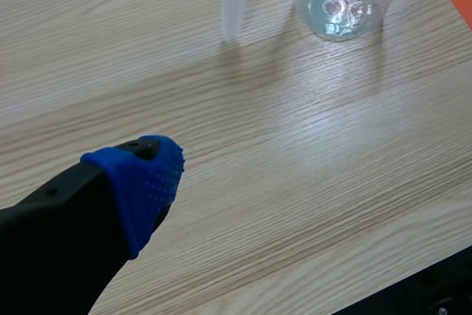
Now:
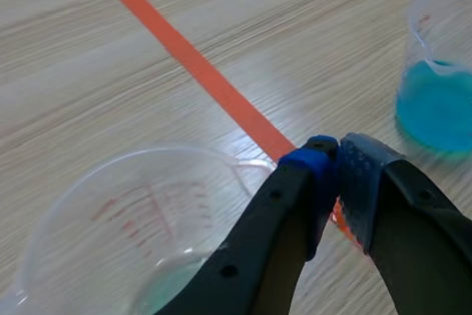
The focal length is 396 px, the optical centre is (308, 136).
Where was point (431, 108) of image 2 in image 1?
out of view
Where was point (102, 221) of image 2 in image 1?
out of view
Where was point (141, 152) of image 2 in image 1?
out of view
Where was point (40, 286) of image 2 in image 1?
out of view
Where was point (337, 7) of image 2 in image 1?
out of view
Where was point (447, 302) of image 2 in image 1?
on the gripper
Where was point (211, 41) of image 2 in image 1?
out of view
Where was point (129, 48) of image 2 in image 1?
out of view
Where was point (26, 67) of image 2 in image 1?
out of view
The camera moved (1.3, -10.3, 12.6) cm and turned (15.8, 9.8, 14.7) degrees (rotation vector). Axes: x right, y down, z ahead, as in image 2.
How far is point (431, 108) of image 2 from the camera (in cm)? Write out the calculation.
Same point in image 1: out of view, so can't triangulate
Estimated depth ≈ 26.1 cm
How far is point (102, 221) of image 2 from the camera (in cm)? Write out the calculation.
Same point in image 1: out of view, so can't triangulate
Estimated depth ≈ 17.7 cm
